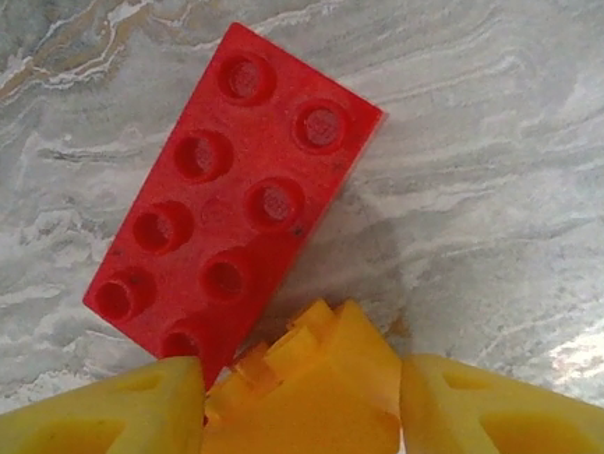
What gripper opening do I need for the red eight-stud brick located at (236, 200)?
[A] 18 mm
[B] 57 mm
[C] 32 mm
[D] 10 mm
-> C
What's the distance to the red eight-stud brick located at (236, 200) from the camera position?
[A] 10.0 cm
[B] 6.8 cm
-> A
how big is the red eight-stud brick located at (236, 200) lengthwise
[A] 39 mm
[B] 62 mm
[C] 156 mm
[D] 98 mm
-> B
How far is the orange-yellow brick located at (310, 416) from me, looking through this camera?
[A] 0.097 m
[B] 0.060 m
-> A
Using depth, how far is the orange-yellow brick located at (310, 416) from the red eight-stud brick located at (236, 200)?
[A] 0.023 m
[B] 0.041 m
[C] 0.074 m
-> B
